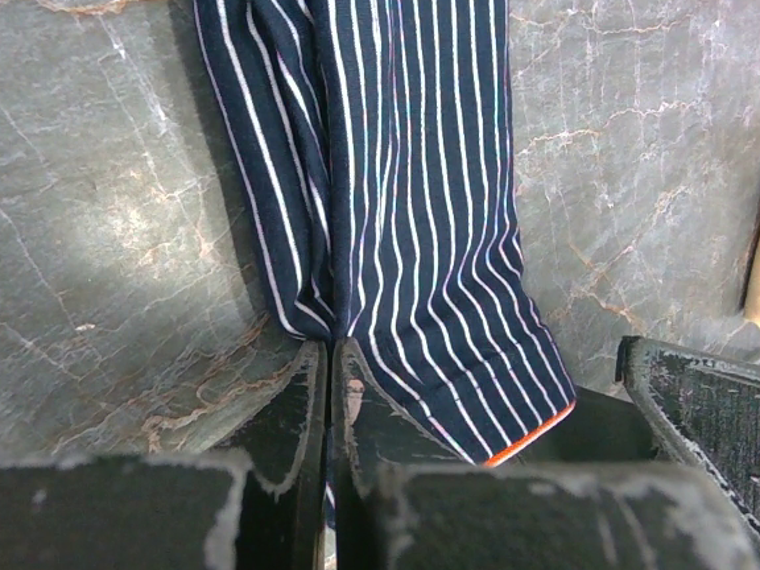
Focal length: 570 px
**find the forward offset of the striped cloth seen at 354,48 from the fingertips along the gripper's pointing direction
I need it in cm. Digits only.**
4.6

